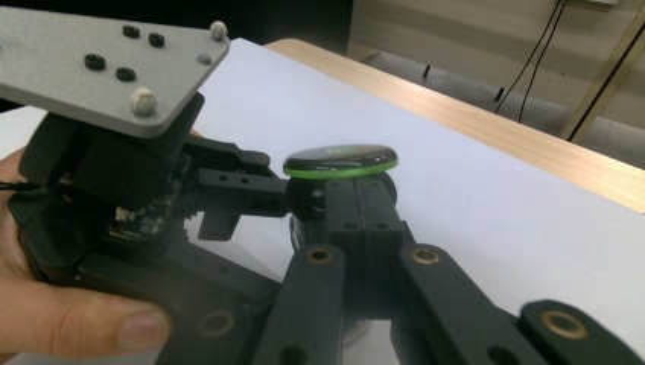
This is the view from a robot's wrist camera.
Measured from the camera, the closer of the surface at x=536, y=32 and the surface at x=228, y=298 is the surface at x=228, y=298.
The estimated depth of the surface at x=598, y=120 from the camera is 46.5 inches.
Looking through the camera, the surface at x=241, y=259 is about 8.7 inches away.
Straight-line distance, the surface at x=536, y=32 to the surface at x=228, y=298: 54.4 inches.
